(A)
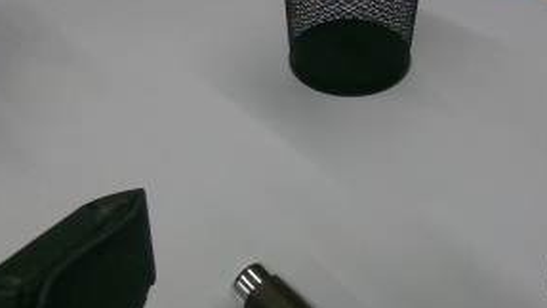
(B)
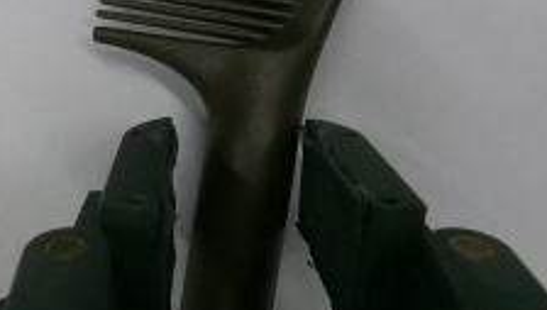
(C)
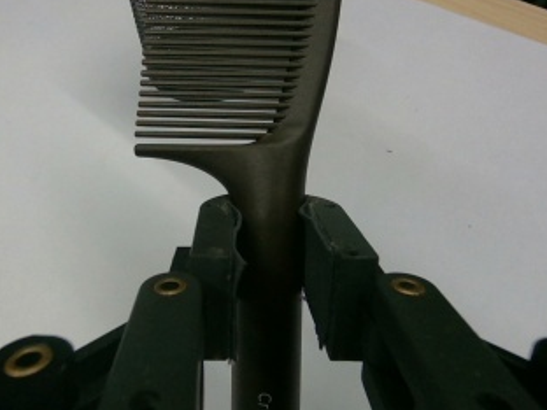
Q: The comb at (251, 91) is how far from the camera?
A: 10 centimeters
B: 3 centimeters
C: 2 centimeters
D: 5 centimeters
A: A
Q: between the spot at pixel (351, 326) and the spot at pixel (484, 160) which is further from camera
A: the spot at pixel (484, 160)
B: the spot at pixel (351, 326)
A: A
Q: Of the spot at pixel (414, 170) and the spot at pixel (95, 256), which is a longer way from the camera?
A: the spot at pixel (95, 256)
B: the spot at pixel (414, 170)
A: B
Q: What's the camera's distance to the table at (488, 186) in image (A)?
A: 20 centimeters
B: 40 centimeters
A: A
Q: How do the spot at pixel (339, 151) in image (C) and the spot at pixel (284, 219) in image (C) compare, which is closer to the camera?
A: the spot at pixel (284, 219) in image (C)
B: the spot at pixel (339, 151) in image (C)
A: A
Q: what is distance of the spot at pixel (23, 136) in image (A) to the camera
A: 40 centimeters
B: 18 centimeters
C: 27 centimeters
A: C
